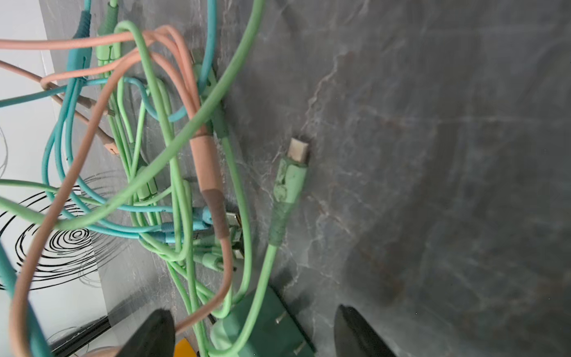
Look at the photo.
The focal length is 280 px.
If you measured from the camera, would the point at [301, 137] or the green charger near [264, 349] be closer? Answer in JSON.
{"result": "point at [301, 137]"}
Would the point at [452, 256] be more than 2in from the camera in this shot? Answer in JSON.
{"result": true}
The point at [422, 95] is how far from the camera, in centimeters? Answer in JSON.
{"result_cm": 7.1}
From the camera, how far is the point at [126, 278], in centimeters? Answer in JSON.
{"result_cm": 41.2}
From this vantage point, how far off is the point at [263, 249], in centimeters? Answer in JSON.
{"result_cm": 13.7}
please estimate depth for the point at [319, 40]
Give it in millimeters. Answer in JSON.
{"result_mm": 82}
